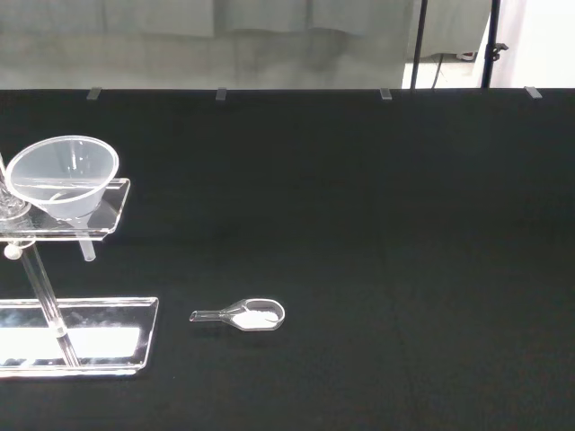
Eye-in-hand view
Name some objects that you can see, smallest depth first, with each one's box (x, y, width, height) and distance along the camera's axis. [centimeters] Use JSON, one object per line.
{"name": "clear plastic funnel", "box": [5, 136, 114, 85], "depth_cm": 49.5}
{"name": "clear acrylic stand", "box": [0, 156, 158, 222], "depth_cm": 60.3}
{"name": "clear plastic scoop", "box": [190, 299, 95, 32], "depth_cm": 62.2}
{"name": "grey curtain", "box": [0, 0, 413, 88], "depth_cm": 120.1}
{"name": "black metal pole", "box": [482, 0, 18, 88], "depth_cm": 145.3}

